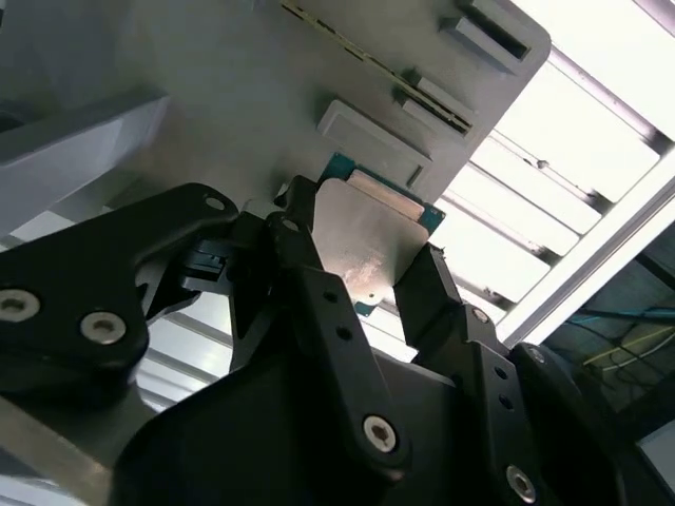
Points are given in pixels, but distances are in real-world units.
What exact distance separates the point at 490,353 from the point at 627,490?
34 millimetres

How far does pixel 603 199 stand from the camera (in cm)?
23.0

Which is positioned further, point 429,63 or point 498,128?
point 498,128

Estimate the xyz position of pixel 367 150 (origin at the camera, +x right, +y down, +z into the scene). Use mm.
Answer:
(15, -48, 197)

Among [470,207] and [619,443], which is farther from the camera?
[470,207]

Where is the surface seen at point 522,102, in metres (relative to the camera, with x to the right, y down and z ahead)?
(0.092, -0.073, 0.205)

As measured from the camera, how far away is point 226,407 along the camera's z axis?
0.06m

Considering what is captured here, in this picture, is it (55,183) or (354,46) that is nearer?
(55,183)

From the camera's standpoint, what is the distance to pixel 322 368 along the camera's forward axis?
0.07 metres

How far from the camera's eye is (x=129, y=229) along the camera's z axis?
84 millimetres

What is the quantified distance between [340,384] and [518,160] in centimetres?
19.3

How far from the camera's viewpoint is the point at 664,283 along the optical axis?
3.937 ft

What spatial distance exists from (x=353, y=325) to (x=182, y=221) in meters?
0.04

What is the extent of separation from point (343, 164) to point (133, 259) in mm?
76

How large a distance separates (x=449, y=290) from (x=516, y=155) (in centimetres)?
12.5

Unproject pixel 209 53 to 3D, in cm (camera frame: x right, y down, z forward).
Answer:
(-5.8, -9.1, 19.0)

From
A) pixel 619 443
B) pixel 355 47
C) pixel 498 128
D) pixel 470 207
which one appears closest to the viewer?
pixel 619 443

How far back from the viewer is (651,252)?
1.16 m

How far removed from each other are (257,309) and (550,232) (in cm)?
20.0

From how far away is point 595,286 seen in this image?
25.3 cm

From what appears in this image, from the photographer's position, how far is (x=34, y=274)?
0.212 feet

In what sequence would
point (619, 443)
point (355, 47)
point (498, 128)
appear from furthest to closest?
1. point (498, 128)
2. point (355, 47)
3. point (619, 443)

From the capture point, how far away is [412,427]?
7.4 centimetres
